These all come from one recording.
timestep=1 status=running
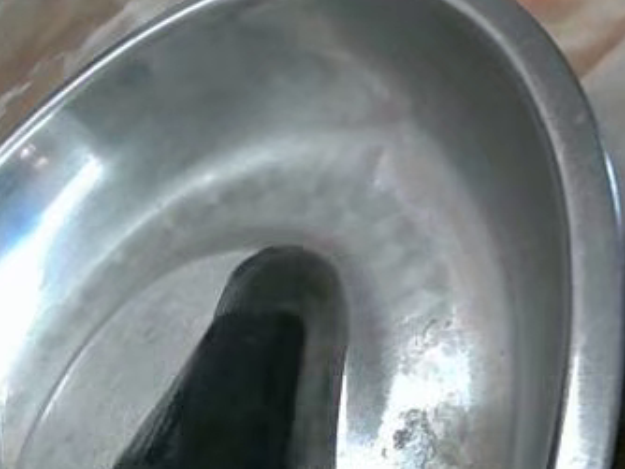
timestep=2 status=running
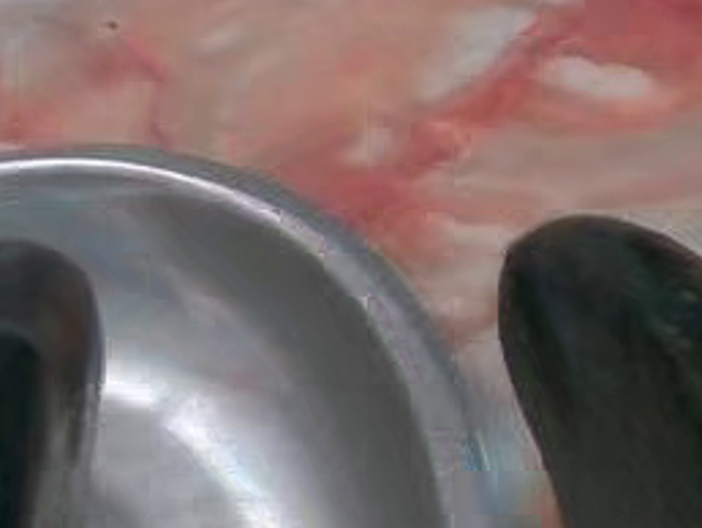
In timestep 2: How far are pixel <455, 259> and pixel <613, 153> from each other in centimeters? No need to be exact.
Around 4cm.
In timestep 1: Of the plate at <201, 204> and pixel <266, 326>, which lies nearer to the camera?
Should be pixel <266, 326>.
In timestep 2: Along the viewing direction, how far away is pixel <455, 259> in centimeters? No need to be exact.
About 20cm.
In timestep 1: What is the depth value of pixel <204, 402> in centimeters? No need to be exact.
7cm.
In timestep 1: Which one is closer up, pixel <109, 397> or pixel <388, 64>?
Should be pixel <388, 64>.
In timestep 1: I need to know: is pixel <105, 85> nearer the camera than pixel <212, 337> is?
nope
